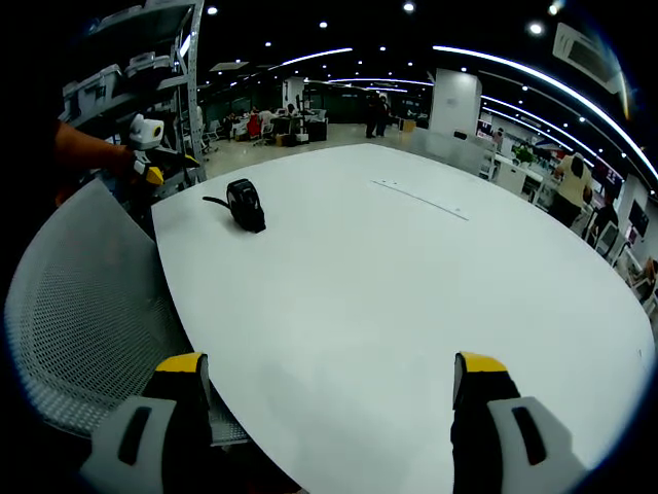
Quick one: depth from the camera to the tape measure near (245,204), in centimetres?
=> 35.6
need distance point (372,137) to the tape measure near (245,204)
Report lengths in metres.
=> 5.865
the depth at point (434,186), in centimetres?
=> 63.7
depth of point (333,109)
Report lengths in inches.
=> 213.1
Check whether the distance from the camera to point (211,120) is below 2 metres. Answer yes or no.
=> No
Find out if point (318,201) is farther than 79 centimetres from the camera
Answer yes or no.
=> No
